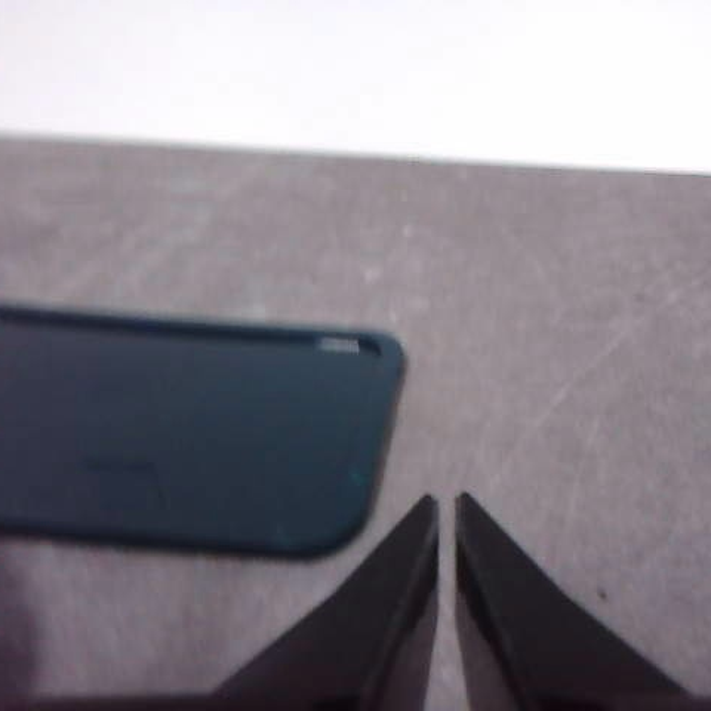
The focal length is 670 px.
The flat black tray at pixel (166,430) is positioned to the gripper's left.
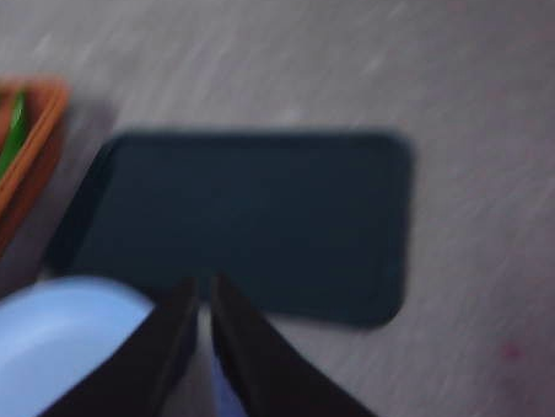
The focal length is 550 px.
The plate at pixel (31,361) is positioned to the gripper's left.
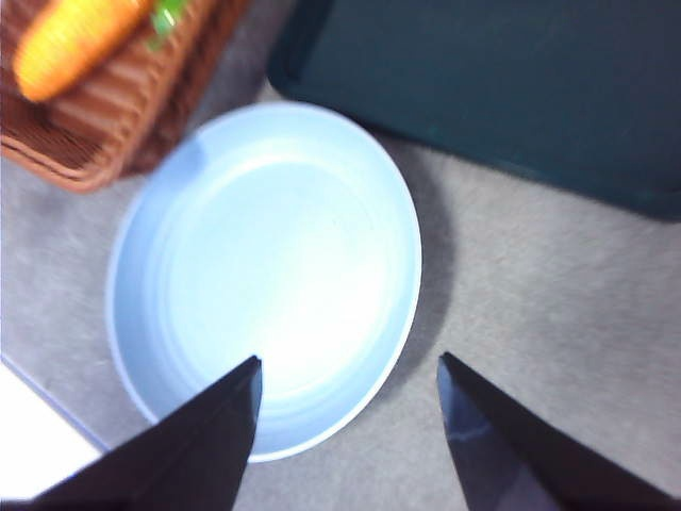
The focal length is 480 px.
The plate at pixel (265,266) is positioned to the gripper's left.
